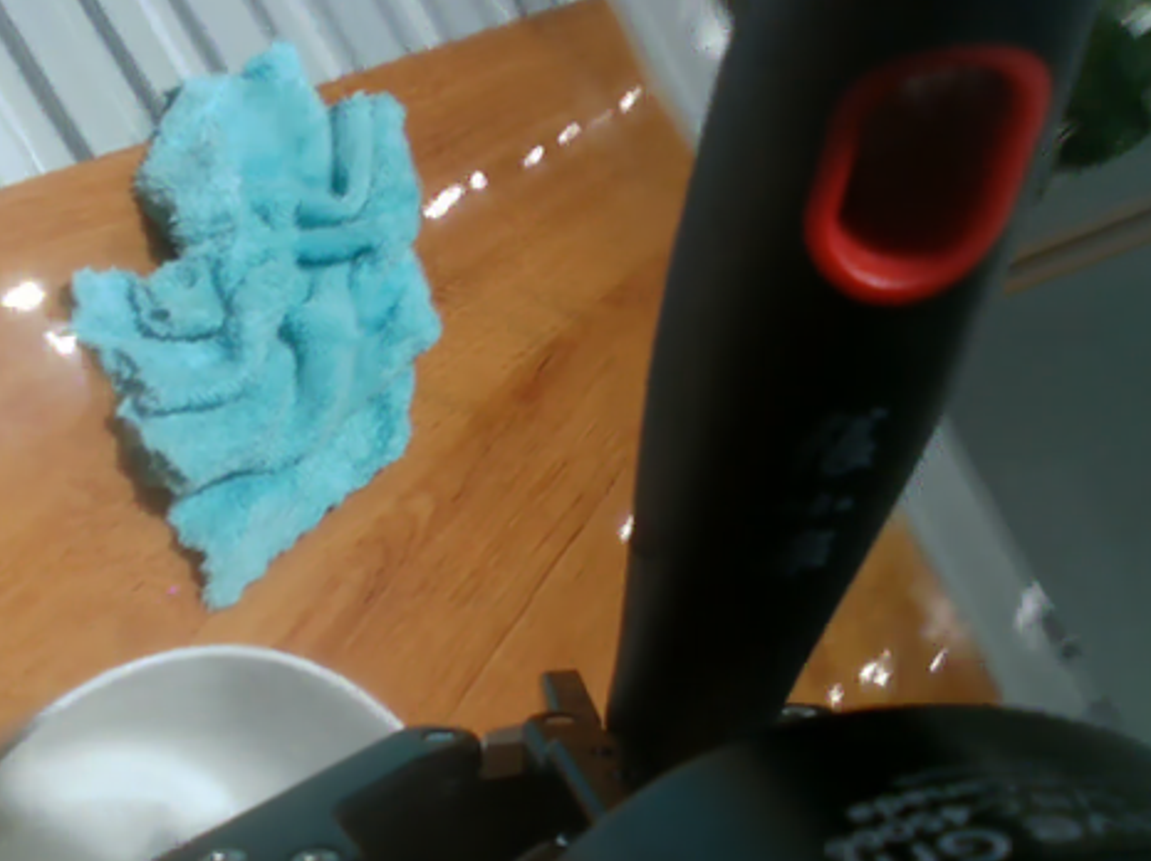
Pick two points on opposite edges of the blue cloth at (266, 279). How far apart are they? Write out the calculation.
Actual size ~ 17.1 cm
Edges: (178, 94), (363, 483)
Size in the image = sqrt((363 - 178)**2 + (483 - 94)**2) = 431 px
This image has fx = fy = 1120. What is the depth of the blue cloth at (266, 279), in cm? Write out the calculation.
Distance from the camera = focal length * actual size / size in the image = 1120 * 17.1 / 431 = 44.4 cm
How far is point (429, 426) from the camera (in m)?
0.507
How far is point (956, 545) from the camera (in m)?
0.902
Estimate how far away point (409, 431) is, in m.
0.474
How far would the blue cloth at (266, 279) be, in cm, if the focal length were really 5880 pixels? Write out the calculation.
Distance from the camera = focal length * actual size / size in the image = 5880 * 17.1 / 431 = 233.3 cm
